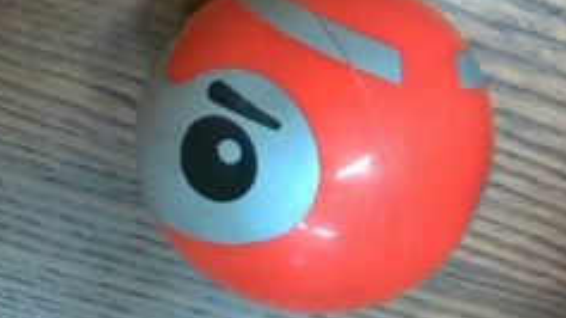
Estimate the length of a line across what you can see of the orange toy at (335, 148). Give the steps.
Actual span ≈ 5.3 cm
Opposite edges: (161, 61), (471, 216)
Apparent span = sqrt((471 - 161)^2 + (216 - 61)^2) = 347 px
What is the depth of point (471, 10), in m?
0.155
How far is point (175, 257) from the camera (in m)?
0.177
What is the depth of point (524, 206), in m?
0.169
